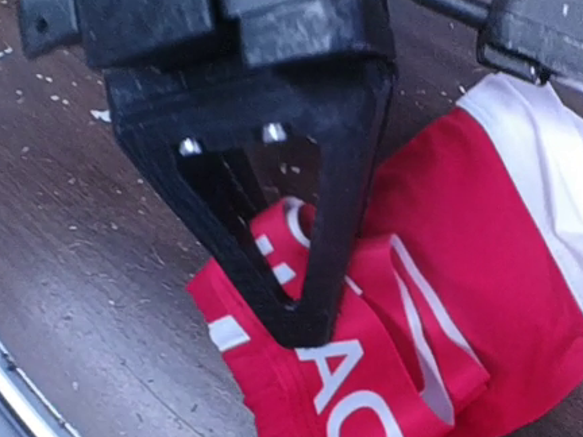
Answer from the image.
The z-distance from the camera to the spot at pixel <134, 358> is 15.6 centimetres.
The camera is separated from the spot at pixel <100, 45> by 7.1 centimetres.
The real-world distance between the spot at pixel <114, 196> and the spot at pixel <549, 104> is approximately 16.4 centimetres.
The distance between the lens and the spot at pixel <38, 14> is 7.3 centimetres.
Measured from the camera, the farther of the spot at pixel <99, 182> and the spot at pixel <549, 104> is the spot at pixel <99, 182>.
